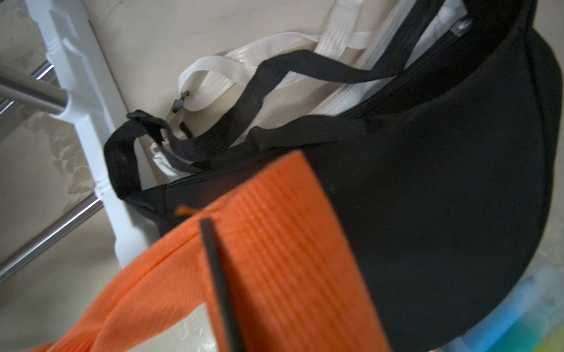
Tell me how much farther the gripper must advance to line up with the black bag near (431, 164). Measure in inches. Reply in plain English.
Depth-wise, along the approach, the black bag near (431, 164) lies in front of the fingers by 2.5 in.
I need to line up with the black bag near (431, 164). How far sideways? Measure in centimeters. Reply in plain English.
In the left-right direction, the black bag near (431, 164) is displaced from the claw by 10.6 cm to the right.
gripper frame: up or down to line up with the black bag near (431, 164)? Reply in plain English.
In the gripper frame, pointing straight at the black bag near (431, 164) requires the gripper to move up.
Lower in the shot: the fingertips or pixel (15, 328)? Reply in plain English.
Pixel (15, 328) is lower in the shot.
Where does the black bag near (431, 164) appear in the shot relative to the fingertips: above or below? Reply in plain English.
In the shot, the black bag near (431, 164) is above the fingertips.
